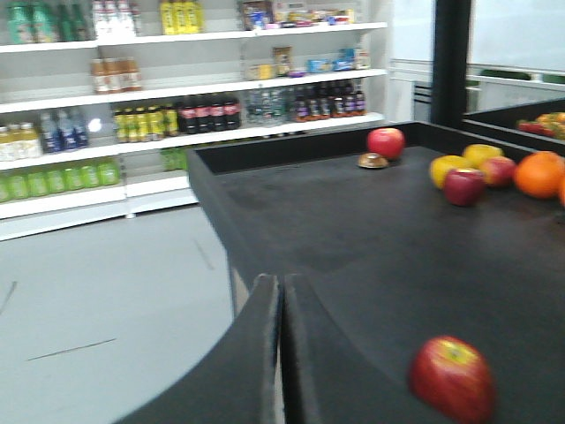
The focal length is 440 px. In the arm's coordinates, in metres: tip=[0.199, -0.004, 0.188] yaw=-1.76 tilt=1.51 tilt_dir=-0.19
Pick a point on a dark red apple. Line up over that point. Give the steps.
Dark red apple: at (450, 375)
Where the gripper would land: below the picture
Error right in the picture ≈ 0.140 m
Error up in the picture ≈ 0.179 m
Picture right, in the arm's axes = (cos(yaw), sin(yaw)) = (cos(-1.76), sin(-1.76)) = (-0.188, -0.982)
Picture up, in the arm's axes = (-sin(yaw), cos(yaw)) = (0.982, -0.188)
Move = error right × picture right + error up × picture up = 0.140 × (-0.188, -0.982) + 0.179 × (0.982, -0.188) = (0.149, -0.171) m
Target = tip + move = (0.199, -0.004) + (0.149, -0.171) = (0.348, -0.175) m
Distance to move = √(0.149² + (-0.171)²) = 0.227 m
Already lined up (within 0.02 m)? 0.227 ≥ 0.02, so no
